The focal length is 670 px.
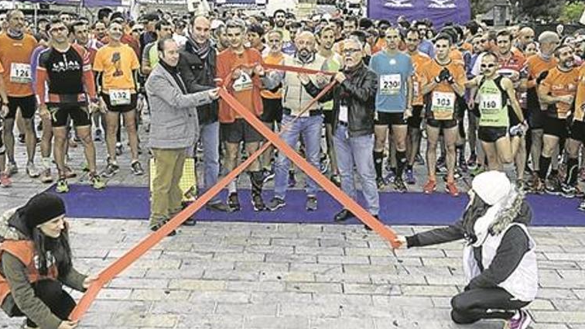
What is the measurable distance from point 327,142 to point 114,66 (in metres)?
2.78

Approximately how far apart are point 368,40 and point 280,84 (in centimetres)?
344

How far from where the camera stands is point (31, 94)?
834cm

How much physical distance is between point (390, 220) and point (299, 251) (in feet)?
4.39

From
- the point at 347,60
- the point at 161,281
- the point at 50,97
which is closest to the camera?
the point at 161,281

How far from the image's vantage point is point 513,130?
24.3 ft

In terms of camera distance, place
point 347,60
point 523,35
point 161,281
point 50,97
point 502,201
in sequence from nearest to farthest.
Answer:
1. point 502,201
2. point 161,281
3. point 347,60
4. point 50,97
5. point 523,35

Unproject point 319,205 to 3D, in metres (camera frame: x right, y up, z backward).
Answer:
(0.30, -0.45, -7.35)

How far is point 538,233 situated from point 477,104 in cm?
186

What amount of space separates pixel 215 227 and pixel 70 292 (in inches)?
73.8

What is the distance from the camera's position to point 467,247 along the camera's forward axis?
4.51m

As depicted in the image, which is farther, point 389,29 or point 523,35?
point 523,35

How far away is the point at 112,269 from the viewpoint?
14.4 ft

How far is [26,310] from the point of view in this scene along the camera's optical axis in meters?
3.79

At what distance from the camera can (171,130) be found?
619 cm

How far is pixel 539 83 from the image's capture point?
25.6 ft

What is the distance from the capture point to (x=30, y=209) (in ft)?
12.4

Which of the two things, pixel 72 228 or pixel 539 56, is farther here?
pixel 539 56

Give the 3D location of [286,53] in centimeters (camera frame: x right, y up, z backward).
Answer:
(-7, 137, -826)

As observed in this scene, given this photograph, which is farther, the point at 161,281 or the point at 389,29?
the point at 389,29

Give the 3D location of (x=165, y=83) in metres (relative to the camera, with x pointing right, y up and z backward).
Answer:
(-1.14, 0.73, -6.02)

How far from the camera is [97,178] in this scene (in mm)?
7944

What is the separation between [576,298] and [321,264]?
201cm
